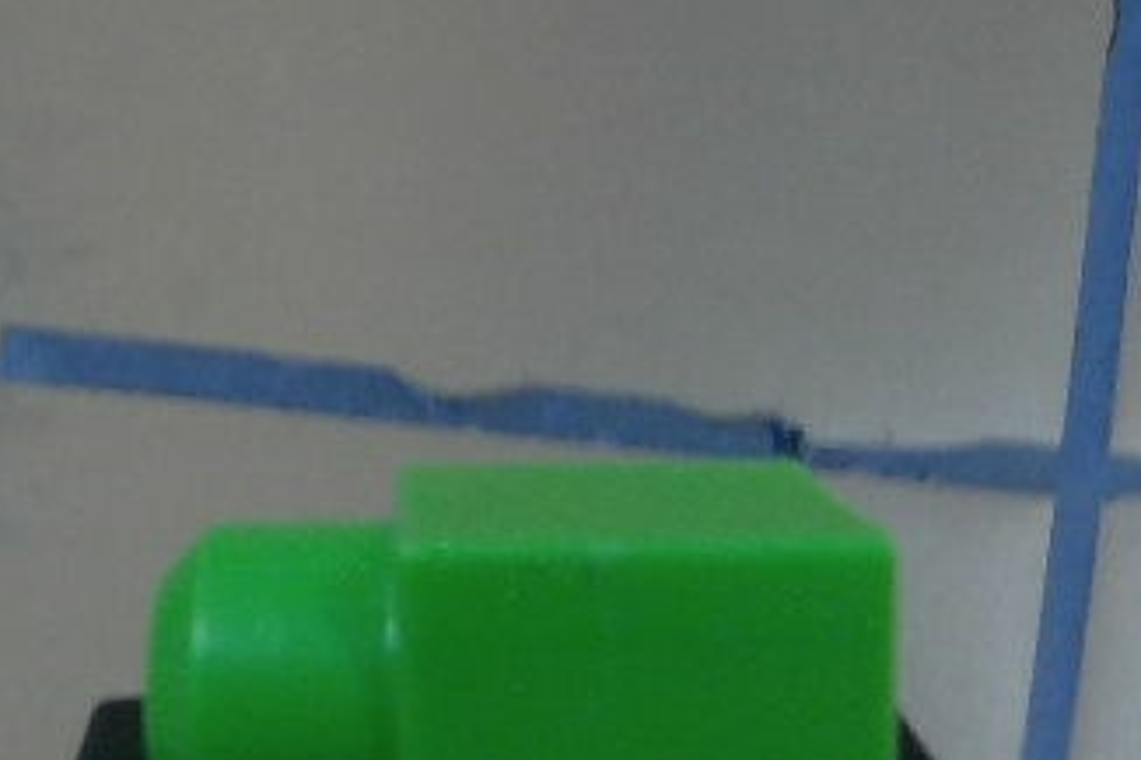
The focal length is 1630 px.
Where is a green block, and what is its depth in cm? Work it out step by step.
Position in the image: (593, 691)
Edge pixels: (152, 747), (894, 747)
Apparent size = 894 − 152 = 742 px
Physical size ≈ 6.1 cm
Distance from the camera = focal length × physical size / apparent size = 1630 × 6.1 / 742 = 13.4 cm
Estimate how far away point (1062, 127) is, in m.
0.315
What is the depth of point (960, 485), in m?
0.314
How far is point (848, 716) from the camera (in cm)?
12.7
